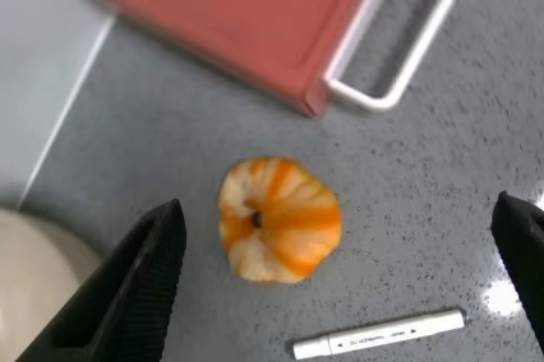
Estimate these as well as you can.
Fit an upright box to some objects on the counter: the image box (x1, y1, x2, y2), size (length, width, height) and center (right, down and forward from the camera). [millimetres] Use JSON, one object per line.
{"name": "orange and white pumpkin", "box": [218, 158, 341, 283], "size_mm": [104, 98, 49], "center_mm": [4, 33, 341]}

